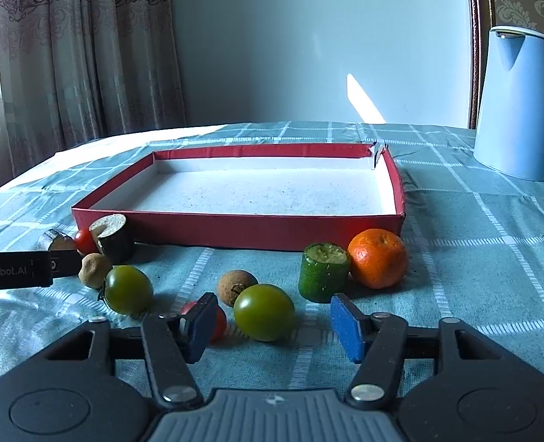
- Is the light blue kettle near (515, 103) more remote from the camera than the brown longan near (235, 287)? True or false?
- True
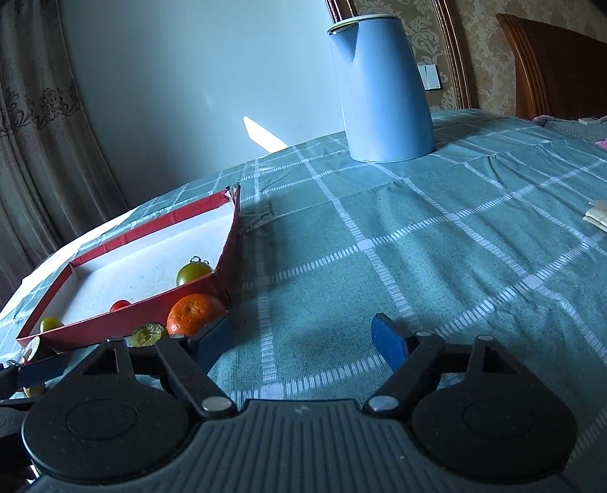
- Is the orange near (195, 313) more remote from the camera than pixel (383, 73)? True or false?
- False
